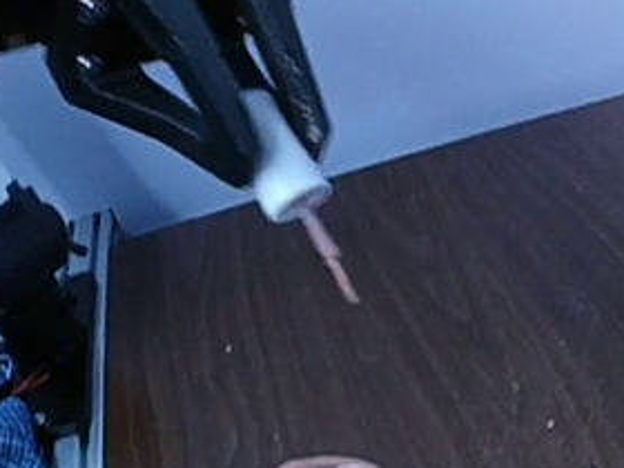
Give me the depth of point (605, 451).

0.415m.

Does point (50, 299) fall at a range of less than 0.4m from the camera? True or false?

false

How far into the scene is point (473, 315), counting from the camera?

Approximately 0.539m.

Camera distance of point (103, 395)?

Point (103, 395) sits about 0.555m away.

